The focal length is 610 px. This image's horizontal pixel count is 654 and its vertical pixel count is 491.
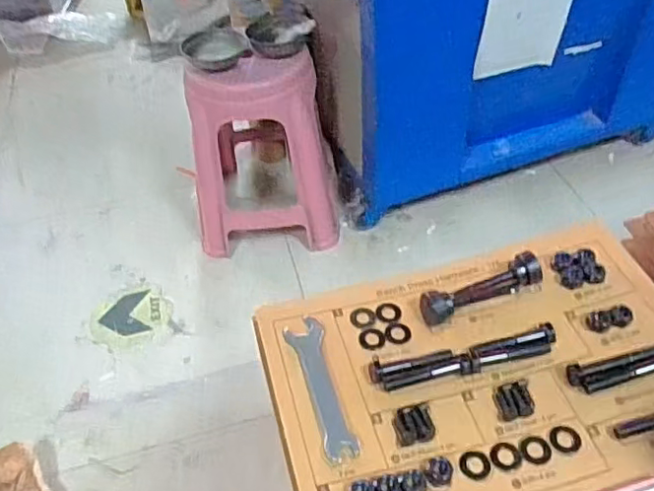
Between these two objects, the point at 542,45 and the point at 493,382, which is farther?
the point at 542,45

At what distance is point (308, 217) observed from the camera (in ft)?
5.075

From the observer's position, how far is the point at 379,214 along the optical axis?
162.2cm

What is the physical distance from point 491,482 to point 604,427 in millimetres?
86

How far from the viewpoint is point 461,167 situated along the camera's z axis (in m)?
1.584

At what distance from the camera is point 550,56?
4.741 ft

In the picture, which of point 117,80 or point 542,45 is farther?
point 117,80

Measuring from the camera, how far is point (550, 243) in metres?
0.503

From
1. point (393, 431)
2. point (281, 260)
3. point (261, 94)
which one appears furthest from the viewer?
point (281, 260)

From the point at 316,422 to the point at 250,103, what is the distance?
1.035m

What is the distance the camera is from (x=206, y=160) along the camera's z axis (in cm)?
141.7

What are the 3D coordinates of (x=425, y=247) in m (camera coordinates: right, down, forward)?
(0.264, 0.007, 1.617)

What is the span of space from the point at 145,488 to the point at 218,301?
0.490m

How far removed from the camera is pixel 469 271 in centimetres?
49.4

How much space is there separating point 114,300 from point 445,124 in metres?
0.929

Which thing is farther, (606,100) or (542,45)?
(606,100)

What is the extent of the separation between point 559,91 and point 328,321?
4.280 feet

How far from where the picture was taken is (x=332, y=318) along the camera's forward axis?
46.4cm

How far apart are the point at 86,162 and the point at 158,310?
72.1 centimetres

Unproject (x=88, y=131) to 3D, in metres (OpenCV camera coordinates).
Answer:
(-0.828, -0.395, 2.106)

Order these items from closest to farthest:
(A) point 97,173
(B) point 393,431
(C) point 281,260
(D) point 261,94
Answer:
(B) point 393,431 < (D) point 261,94 < (C) point 281,260 < (A) point 97,173

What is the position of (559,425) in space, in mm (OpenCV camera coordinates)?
(153, 118, 398)

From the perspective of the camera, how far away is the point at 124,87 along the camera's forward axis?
7.402ft
